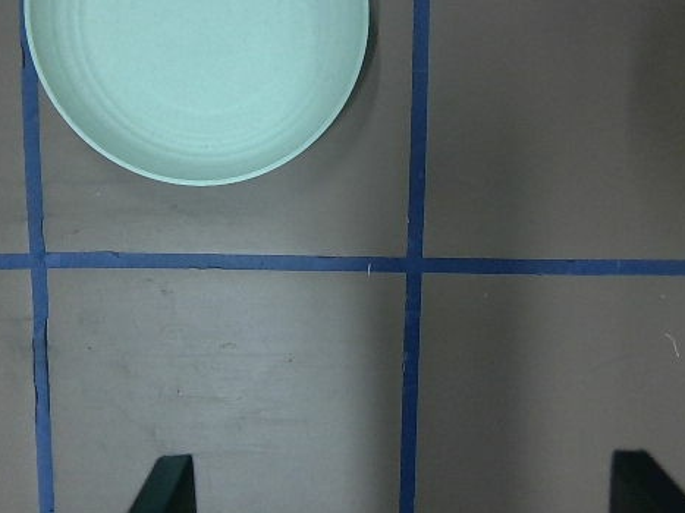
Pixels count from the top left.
Report the depth value at the spot at pixel (571, 201).
A: 0.29 m
B: 0.43 m
B

Report the depth value at the spot at pixel (134, 456).
A: 0.73 m
B: 1.14 m
C: 0.30 m
D: 0.46 m
D

Report the depth value at the spot at pixel (219, 138).
A: 0.42 m
B: 0.07 m
C: 0.23 m
D: 0.13 m
A

Report the depth value at the spot at pixel (157, 52).
A: 0.22 m
B: 0.78 m
C: 0.41 m
D: 1.48 m
C

Report the depth value at the spot at pixel (577, 88).
A: 0.22 m
B: 0.42 m
B

